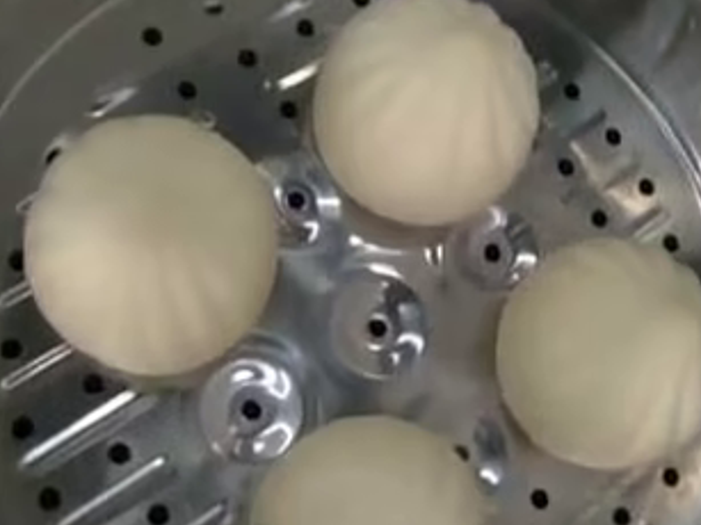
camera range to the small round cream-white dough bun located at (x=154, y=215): 19.7 centimeters
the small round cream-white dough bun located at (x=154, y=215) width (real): 6.7 centimeters
